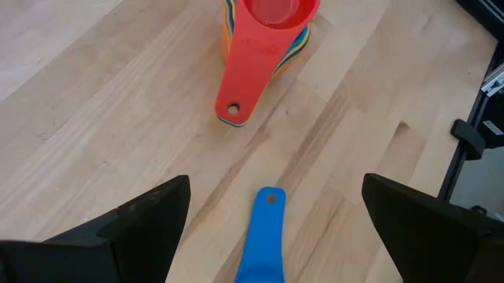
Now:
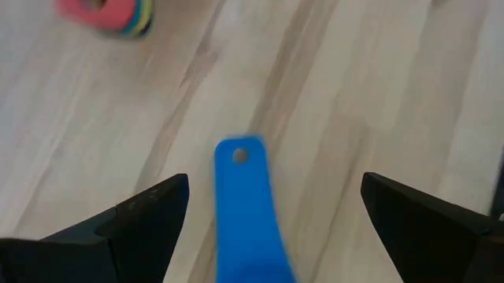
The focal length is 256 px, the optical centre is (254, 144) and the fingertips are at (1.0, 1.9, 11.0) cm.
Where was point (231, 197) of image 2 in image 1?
[260, 222]
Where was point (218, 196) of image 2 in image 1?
[253, 220]
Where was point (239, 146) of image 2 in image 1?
[271, 192]
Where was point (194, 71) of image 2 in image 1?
[254, 141]
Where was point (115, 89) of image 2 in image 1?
[208, 141]
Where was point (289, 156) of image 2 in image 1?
[295, 205]
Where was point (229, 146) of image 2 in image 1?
[266, 191]
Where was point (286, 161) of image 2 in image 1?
[293, 208]
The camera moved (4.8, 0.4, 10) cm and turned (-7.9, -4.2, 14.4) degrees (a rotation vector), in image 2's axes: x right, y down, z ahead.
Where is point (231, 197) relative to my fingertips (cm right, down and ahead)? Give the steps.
Match in image 1: (260, 222)
Lens distortion: small
Corrected for the turn = (260, 222) rotated by (7.9, 4.2, -14.4) degrees = (293, 179)
Shift in x = 293 - 231 = 62 px
Pixels from centre = 293 - 254 = 39 px
Depth = (focal length * move right - pixels from centre * move ahead) / shift = (256 * 4.8 - 39 * 10) / 62 = (1228.8 - 390) / 62 = 838.8 / 62 = 13.5 cm
Right of the camera = (x - centre x) * depth / focal length = (231 - 254) * 13.5 / 256 = -1.2 cm
Down from the camera = (y - centre y) * depth / focal length = (197 - 144) * 13.5 / 256 = 2.8 cm
From the fingertips = (right, down, depth) - fingertips = (-1.2, 2.8, 13.5) - (1.0, 1.9, 11.0) = (-2.2, 0.9, 2.5) cm
Between the fingers? no
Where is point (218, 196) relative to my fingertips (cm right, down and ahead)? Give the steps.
Match in image 1: (253, 220)
Lens distortion: small
Corrected for the turn = (253, 220) rotated by (7.9, 4.2, -14.4) degrees = (286, 179)
Shift in x = 286 - 218 = 68 px
Pixels from centre = 286 - 254 = 32 px
Depth = (focal length * move right - pixels from centre * move ahead) / shift = (256 * 4.8 - 32 * 10) / 68 = (1228.8 - 320) / 68 = 908.8 / 68 = 13.4 cm
Right of the camera = (x - centre x) * depth / focal length = (218 - 254) * 13.4 / 256 = -1.9 cm
Down from the camera = (y - centre y) * depth / focal length = (196 - 144) * 13.4 / 256 = 2.7 cm
From the fingertips = (right, down, depth) - fingertips = (-1.9, 2.7, 13.4) - (1.0, 1.9, 11.0) = (-2.9, 0.8, 2.4) cm
Between the fingers? no
